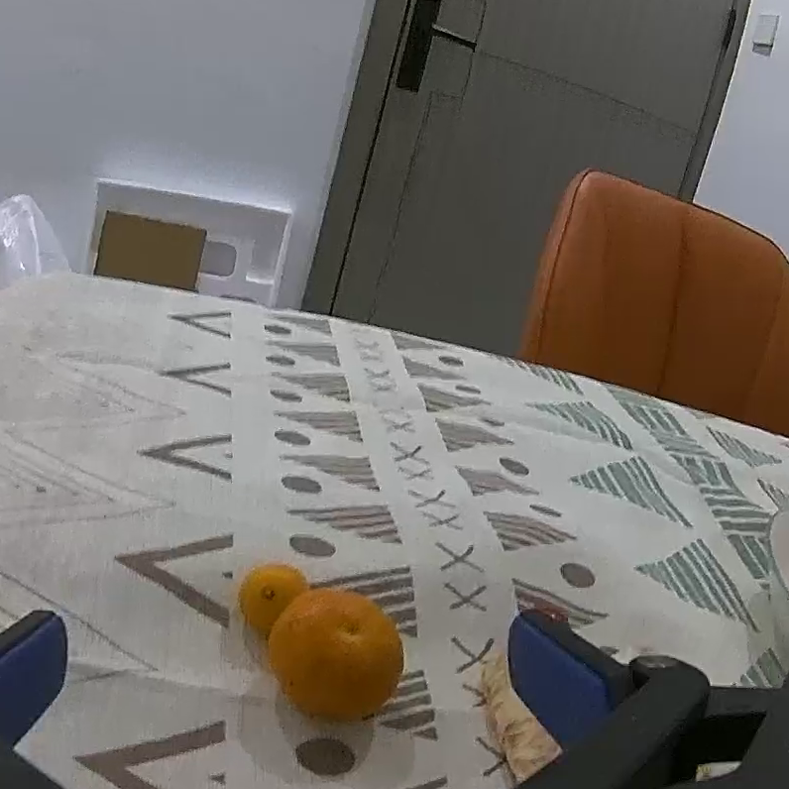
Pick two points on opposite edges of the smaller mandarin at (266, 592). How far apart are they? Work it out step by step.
Actual size ≈ 2.4 cm
Endpoints: (244, 619), (290, 565)
Apparent size = √((290 - 244)² + (619 - 565)²) = 71 px
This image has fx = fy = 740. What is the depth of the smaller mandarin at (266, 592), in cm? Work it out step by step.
Depth = focal length × actual size / apparent size = 740 × 2.4 / 71 = 25.0 cm
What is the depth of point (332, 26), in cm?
143.8
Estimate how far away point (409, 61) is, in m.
1.471
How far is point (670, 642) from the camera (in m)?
0.285
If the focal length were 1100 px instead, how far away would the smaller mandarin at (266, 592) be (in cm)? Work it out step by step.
Depth = focal length × actual size / apparent size = 1100 × 2.4 / 71 = 37.2 cm
